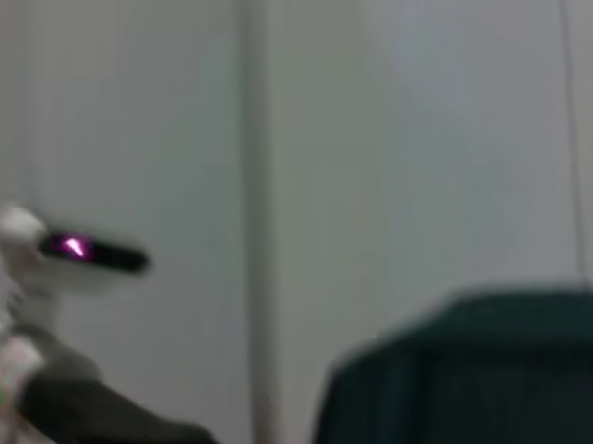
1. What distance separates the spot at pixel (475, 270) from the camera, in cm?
88.0 cm
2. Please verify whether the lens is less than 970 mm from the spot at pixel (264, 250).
nope
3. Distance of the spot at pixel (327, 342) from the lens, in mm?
1202 mm
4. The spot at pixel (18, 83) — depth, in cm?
139.7 cm
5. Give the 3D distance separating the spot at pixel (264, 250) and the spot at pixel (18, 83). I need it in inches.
19.7 in
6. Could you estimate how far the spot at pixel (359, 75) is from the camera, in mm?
1101 mm
